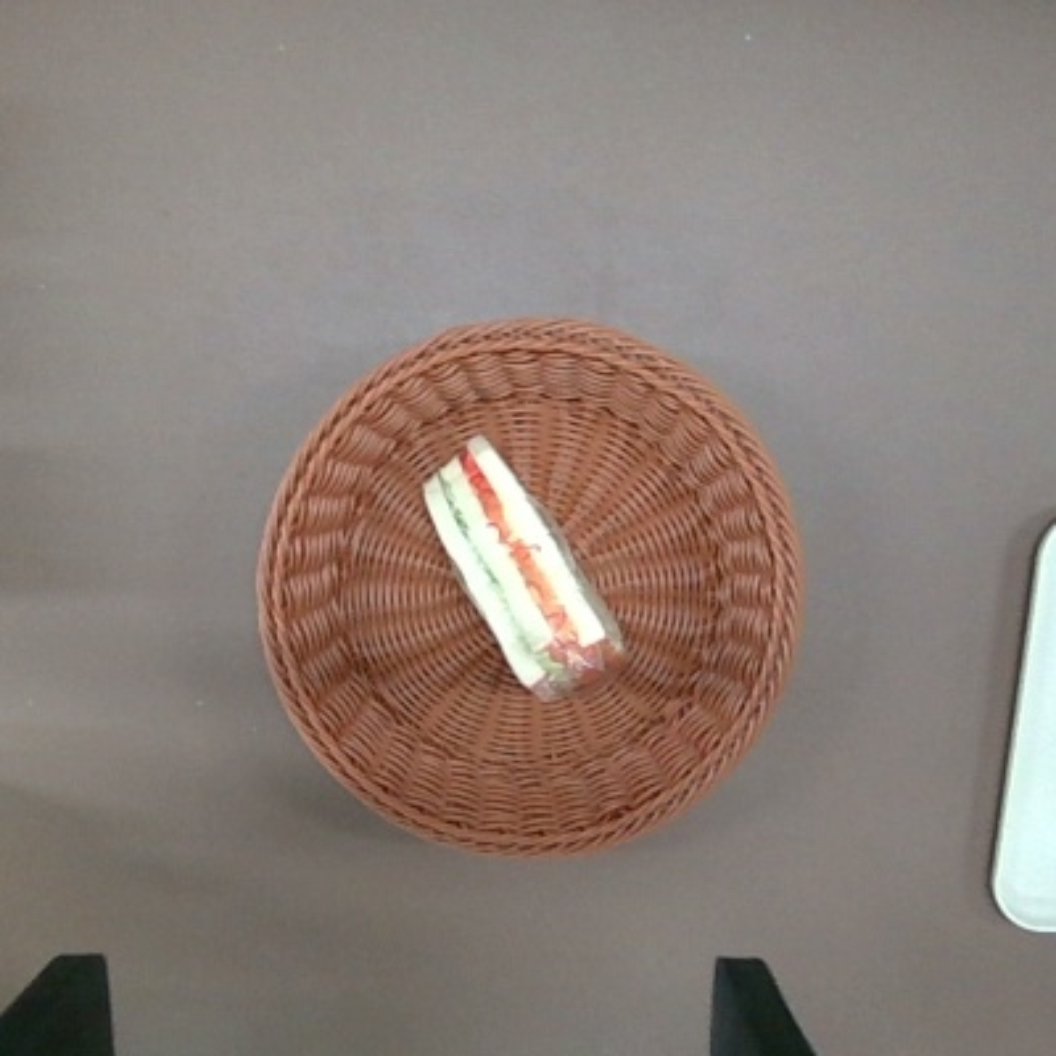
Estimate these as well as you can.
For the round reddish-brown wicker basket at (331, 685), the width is 29.3 centimetres.
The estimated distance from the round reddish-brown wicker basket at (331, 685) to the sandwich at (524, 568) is 14.8 centimetres.
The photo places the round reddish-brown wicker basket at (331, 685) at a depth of 58.5 centimetres.
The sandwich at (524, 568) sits 50.4 centimetres from the camera.
